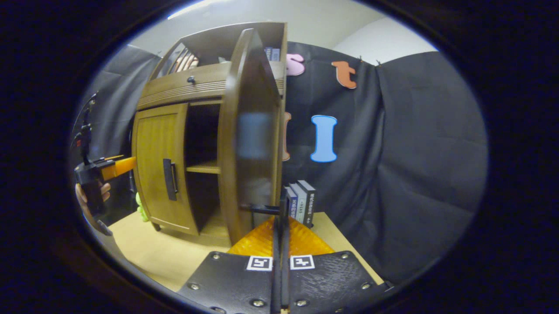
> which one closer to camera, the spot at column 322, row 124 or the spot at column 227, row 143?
The spot at column 227, row 143
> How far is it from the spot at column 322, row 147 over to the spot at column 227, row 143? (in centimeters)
79.5 cm
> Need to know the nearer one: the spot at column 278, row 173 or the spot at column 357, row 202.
The spot at column 278, row 173
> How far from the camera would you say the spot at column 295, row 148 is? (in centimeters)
83.2 cm
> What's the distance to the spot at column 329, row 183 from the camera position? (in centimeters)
86.5 cm
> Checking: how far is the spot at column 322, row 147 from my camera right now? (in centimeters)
83.7 cm
